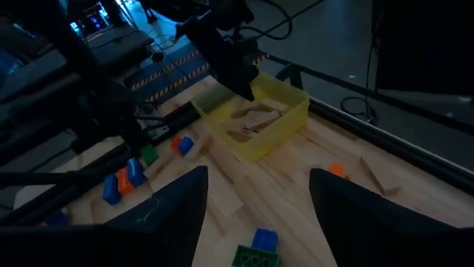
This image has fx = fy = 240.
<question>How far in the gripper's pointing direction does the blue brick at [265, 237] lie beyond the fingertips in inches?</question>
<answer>Approx. 7.5in.</answer>
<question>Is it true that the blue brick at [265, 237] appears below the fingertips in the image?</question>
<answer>Yes.</answer>
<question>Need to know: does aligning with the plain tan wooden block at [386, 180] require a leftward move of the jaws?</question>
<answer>No.</answer>
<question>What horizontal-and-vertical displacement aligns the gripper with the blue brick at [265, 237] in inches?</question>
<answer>1.1in to the right and 8.5in down.</answer>
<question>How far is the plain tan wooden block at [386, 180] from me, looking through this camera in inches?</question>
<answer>Approx. 14.9in.</answer>
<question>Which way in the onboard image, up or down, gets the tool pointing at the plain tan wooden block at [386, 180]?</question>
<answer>Down.</answer>
